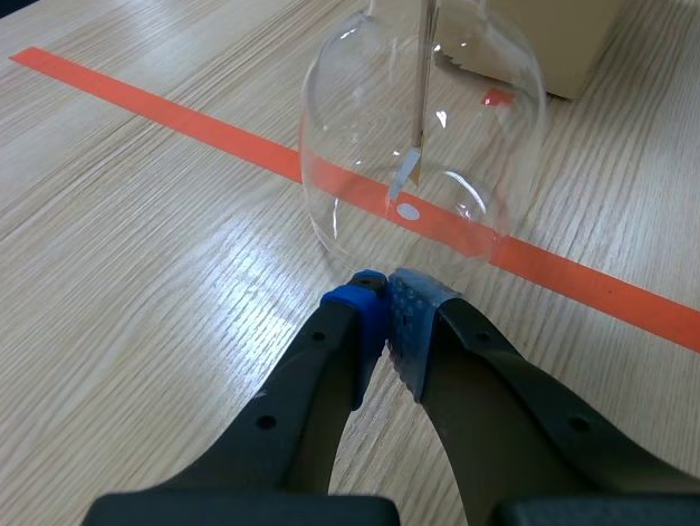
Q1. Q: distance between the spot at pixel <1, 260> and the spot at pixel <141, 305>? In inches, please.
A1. A straight line from the spot at pixel <1, 260> to the spot at pixel <141, 305> would be 3.1 inches long.

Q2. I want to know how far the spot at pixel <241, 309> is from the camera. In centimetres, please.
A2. The distance from the camera to the spot at pixel <241, 309> is 18.7 centimetres.

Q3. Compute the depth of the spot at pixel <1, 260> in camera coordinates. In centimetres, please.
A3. The distance between the lens and the spot at pixel <1, 260> is 20.5 centimetres.

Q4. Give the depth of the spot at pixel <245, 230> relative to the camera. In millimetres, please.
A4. In this image, the depth of the spot at pixel <245, 230> is roughly 212 millimetres.

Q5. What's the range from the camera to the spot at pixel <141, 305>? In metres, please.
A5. The z-distance from the camera to the spot at pixel <141, 305> is 0.189 metres.

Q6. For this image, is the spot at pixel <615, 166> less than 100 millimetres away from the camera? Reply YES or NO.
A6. NO

